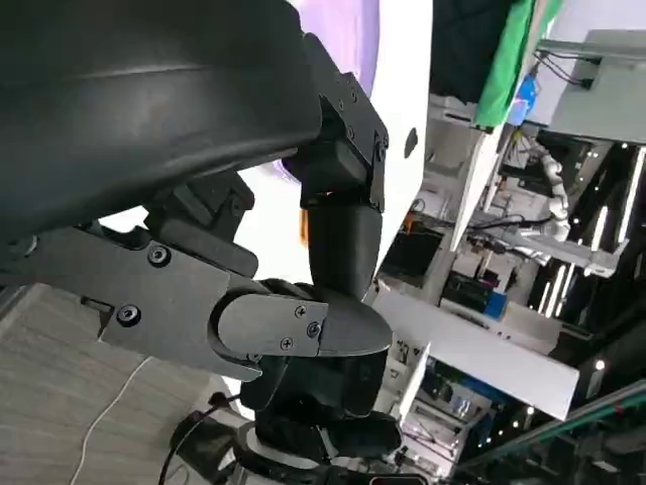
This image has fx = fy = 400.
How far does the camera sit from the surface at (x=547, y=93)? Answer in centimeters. 208
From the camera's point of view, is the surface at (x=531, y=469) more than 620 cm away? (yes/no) no
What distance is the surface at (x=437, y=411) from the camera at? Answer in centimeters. 434
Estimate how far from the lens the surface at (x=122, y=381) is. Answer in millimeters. 1290
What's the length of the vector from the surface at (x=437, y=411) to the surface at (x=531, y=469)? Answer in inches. 42
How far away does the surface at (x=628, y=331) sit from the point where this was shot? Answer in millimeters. 3594
